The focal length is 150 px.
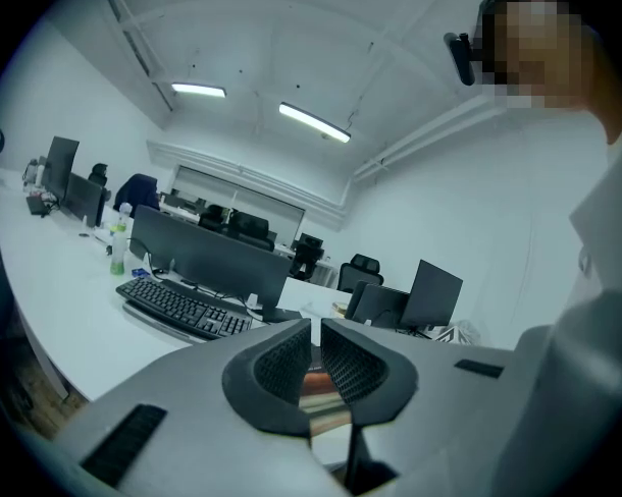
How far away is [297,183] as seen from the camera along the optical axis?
3449 mm

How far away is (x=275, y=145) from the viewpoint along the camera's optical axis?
10.302ft

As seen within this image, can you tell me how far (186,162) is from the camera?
2900mm

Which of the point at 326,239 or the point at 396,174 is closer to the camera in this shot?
the point at 396,174

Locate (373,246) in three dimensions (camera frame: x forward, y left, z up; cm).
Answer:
(250.0, -107.0, 2.2)

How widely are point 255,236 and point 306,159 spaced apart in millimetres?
2930

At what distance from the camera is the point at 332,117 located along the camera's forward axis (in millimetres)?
2245

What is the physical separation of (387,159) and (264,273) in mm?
2746

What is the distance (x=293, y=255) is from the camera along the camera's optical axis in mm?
3057

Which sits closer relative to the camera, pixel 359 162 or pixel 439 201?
pixel 439 201

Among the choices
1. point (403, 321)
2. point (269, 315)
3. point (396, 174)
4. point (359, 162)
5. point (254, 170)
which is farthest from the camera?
point (359, 162)

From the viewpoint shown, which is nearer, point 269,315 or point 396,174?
point 269,315

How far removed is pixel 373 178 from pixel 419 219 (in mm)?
1924

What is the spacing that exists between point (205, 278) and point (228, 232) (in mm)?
718

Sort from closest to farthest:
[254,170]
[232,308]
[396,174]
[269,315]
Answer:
[232,308] → [269,315] → [396,174] → [254,170]

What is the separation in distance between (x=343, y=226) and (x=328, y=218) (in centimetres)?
46.8

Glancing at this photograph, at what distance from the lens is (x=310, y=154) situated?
10.956 ft

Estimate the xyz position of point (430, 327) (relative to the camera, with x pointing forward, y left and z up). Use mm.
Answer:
(909, -899, -609)

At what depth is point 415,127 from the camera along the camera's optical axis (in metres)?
1.761

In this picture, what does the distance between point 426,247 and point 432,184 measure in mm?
870

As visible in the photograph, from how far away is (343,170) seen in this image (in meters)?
3.580

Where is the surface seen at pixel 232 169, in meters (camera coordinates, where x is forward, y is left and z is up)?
(2.862, 1.681, 1.681)

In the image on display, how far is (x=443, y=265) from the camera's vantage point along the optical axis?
1.252 m
